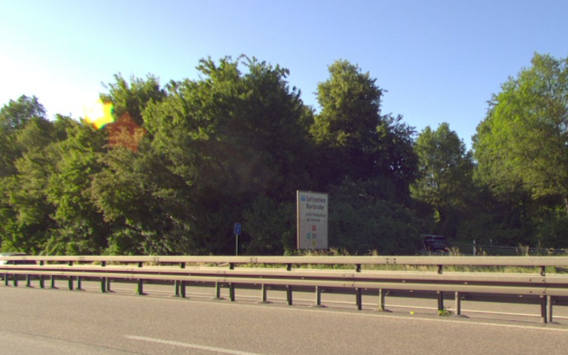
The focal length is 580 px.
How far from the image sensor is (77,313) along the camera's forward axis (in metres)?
13.5

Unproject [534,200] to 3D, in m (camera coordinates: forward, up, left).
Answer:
(51.96, -1.94, -23.45)

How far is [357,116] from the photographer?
45323 mm

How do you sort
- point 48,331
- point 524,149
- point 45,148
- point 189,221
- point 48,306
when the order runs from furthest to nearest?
point 45,148 → point 524,149 → point 189,221 → point 48,306 → point 48,331

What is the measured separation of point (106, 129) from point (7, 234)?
1737 cm

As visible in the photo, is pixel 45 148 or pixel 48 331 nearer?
pixel 48 331

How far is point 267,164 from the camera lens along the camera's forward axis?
128ft

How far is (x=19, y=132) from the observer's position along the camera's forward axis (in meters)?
71.2

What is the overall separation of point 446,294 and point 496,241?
4510 centimetres

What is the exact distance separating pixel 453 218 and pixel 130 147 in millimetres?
43019

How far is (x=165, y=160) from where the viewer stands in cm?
3919

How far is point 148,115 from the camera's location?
152 feet

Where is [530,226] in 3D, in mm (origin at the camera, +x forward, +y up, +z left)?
(50967, -4272, -22725)

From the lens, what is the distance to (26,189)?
199ft

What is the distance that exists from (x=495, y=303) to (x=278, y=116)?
3078 cm

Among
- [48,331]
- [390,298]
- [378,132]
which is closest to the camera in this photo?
[48,331]

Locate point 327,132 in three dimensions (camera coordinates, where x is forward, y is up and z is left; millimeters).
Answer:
(45943, 3389, -3499)

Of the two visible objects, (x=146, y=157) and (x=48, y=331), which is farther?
(x=146, y=157)

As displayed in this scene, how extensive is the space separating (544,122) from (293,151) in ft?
77.1

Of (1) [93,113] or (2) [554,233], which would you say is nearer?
(2) [554,233]

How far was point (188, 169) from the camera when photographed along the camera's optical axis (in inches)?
1561

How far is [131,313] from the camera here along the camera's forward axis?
42.8ft

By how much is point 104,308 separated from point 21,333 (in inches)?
148
